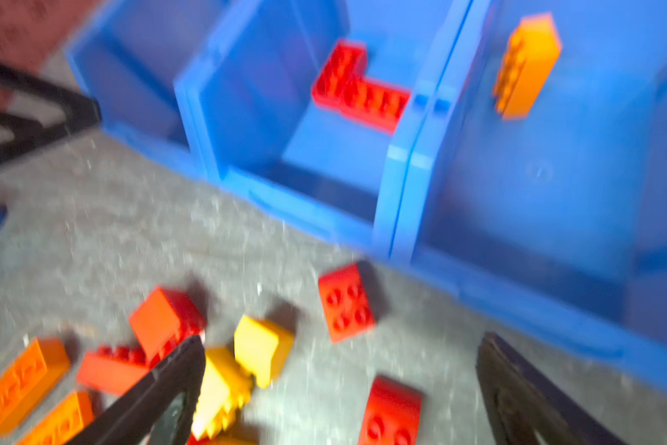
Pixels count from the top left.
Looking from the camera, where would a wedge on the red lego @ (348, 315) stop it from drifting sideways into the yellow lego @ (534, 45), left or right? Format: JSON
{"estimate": "right"}
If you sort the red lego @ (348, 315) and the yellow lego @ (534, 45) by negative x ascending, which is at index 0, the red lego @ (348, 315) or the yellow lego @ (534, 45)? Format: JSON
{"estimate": "the yellow lego"}
